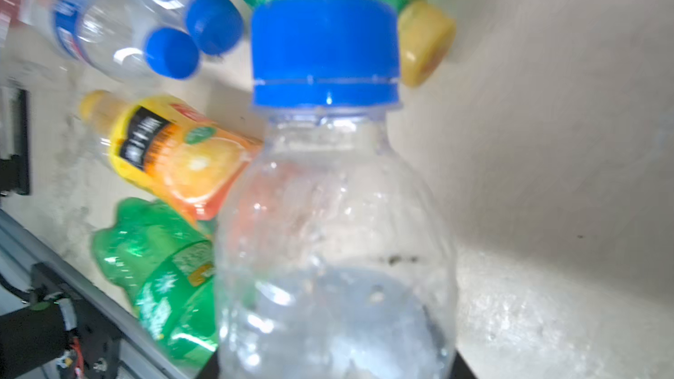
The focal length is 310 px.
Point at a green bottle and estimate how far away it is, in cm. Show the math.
Pixel: (152, 254)
Edges: (151, 202), (156, 340)
Size in the image = √((156 − 151)² + (340 − 202)²) = 138 px
Real size ≈ 8.6 cm
Depth = focal length × real size / size in the image = 310 × 8.6 / 138 = 19.3 cm
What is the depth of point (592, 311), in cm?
12.9
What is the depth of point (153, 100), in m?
0.195
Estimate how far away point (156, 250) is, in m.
0.196
